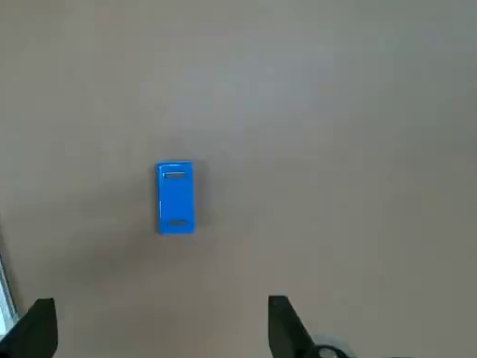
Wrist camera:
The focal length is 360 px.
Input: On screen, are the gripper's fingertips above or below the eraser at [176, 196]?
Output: Below
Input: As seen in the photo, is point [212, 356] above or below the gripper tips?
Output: Below
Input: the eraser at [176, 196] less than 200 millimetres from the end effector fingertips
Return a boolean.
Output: False
